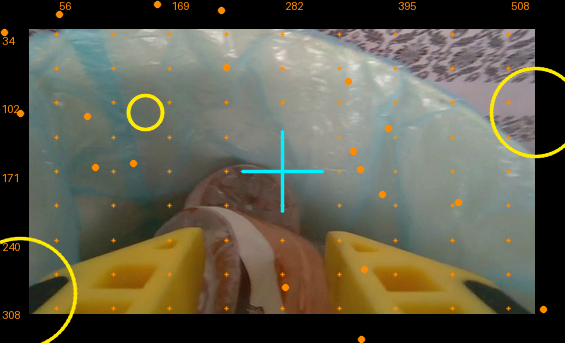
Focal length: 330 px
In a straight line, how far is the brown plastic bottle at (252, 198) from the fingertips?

About 7 centimeters.

